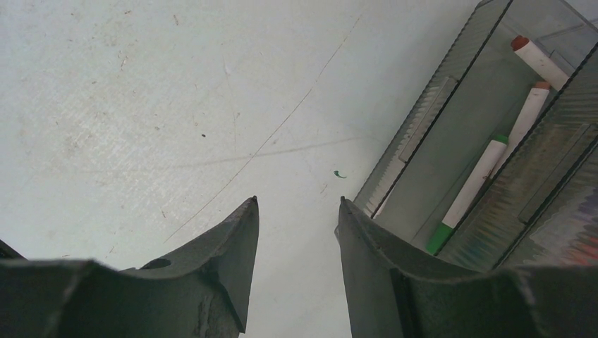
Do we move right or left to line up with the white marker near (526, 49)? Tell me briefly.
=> Right.
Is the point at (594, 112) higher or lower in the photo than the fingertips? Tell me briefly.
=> The point at (594, 112) is higher in the photo.
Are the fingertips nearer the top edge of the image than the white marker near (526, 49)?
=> No.
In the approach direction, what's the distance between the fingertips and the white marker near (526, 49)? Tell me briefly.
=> About 6.0 in along the axis.
